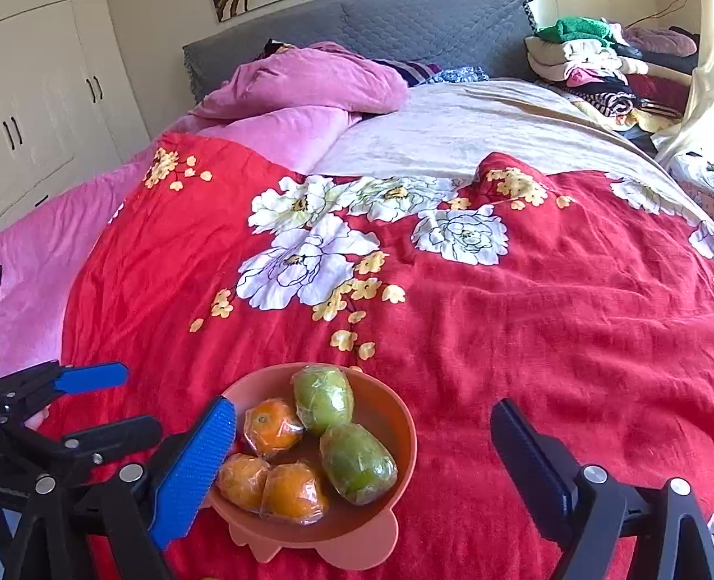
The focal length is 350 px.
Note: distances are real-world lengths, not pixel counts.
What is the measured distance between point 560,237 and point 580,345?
0.157m

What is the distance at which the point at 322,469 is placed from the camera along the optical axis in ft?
0.612

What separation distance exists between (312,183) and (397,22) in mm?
1622

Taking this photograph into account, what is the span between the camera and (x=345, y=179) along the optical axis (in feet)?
1.738

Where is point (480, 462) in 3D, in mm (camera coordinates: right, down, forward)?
(75, 104, 181)

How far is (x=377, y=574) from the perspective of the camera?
0.462 ft

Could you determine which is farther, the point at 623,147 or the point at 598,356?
the point at 623,147

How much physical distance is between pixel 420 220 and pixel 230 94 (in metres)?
0.739

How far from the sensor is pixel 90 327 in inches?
13.18

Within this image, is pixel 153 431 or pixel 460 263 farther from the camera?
pixel 460 263

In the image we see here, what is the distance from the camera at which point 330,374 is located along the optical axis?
0.223 meters

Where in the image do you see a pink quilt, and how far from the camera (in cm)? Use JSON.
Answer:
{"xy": [311, 86], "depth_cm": 76.7}

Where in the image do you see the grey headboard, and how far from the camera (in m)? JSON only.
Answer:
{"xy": [423, 24], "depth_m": 1.429}

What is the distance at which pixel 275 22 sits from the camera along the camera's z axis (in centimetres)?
153.2

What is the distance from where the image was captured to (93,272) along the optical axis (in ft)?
1.118

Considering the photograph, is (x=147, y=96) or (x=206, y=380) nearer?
(x=206, y=380)

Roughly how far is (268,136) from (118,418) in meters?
0.510

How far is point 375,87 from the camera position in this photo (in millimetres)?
856

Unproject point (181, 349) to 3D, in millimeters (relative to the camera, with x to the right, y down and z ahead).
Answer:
(-173, 57, 305)
